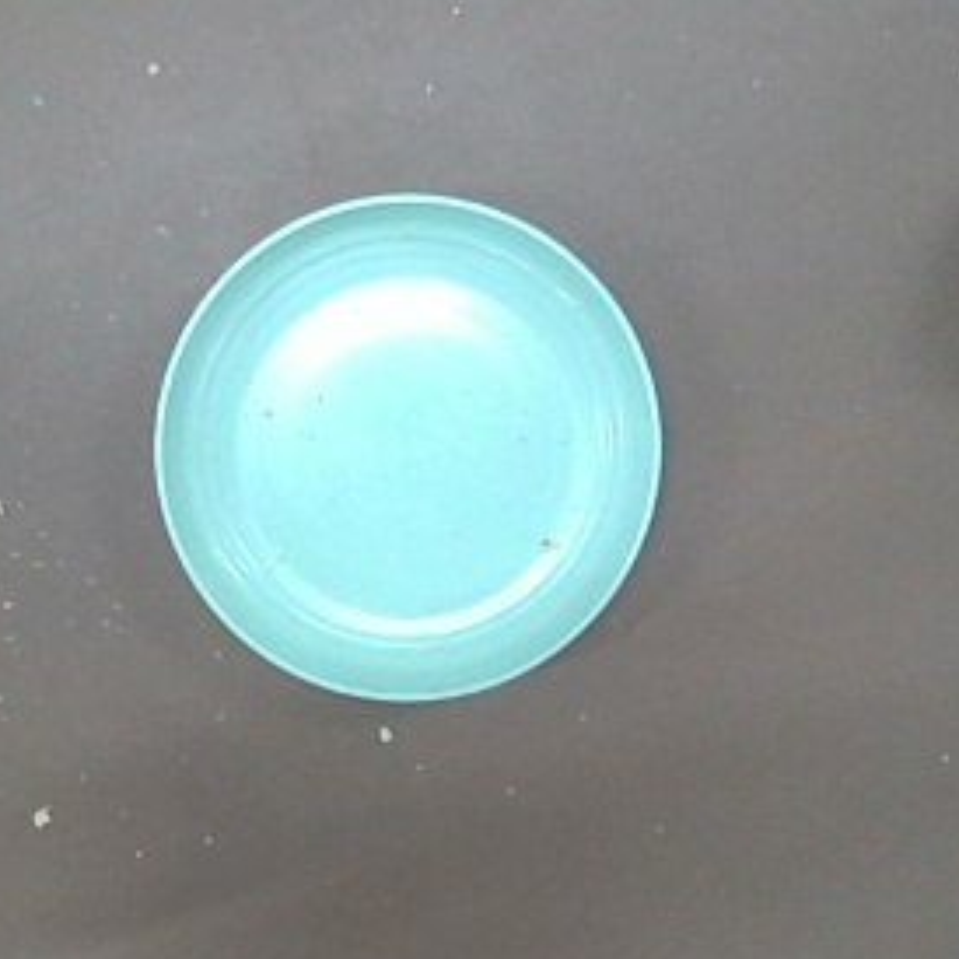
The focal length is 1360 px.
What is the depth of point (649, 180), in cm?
53.7
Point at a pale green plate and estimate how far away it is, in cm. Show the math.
Pixel: (407, 449)
Endpoints: (152, 448), (663, 448)
Apparent size = 663 − 152 = 511 px
Actual size ≈ 20.1 cm
Distance from the camera = focal length × actual size ÷ apparent size = 1360 × 20.1 ÷ 511 = 53.5 cm
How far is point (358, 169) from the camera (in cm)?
53.8
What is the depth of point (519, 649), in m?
0.550
